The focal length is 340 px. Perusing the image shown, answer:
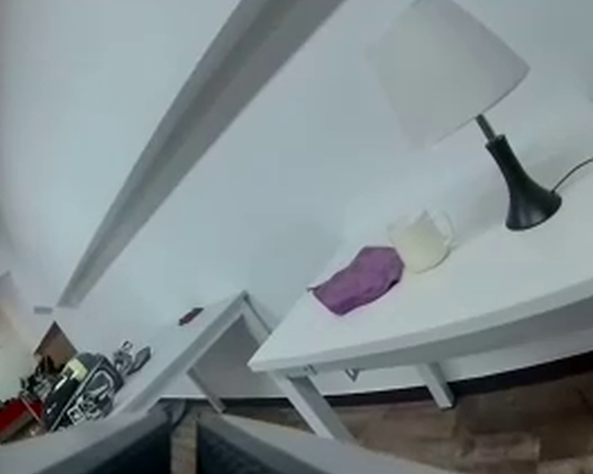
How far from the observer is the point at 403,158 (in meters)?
0.967

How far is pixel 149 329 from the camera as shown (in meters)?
2.091

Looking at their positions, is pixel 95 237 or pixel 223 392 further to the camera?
pixel 223 392

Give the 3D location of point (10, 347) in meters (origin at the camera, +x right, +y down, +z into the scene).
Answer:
(-4.121, 1.677, 3.640)

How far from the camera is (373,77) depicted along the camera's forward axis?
901 mm

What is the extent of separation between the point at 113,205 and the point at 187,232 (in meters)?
0.400

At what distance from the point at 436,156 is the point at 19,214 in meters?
2.850

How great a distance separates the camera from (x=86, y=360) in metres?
1.170

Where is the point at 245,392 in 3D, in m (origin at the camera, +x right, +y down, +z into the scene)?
(-0.260, 0.909, 1.868)

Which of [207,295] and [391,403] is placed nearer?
[391,403]

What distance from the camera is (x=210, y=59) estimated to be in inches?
37.12

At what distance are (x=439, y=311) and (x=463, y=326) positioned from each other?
0.047 meters

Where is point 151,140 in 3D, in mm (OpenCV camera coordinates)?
(-522, -371, 1155)

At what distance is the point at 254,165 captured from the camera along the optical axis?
119.3 centimetres

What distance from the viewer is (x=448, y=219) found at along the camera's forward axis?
758mm

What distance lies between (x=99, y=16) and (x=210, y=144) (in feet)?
2.134

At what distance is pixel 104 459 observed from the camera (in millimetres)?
65

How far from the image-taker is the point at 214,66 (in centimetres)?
99.9

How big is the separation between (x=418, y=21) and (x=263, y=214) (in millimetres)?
894

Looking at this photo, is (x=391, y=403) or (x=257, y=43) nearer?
(x=257, y=43)

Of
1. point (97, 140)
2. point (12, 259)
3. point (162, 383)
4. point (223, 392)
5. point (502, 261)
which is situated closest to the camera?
point (502, 261)

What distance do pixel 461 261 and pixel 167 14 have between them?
1017 mm

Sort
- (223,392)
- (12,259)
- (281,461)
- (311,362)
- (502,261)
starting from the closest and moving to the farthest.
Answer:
1. (281,461)
2. (502,261)
3. (311,362)
4. (223,392)
5. (12,259)
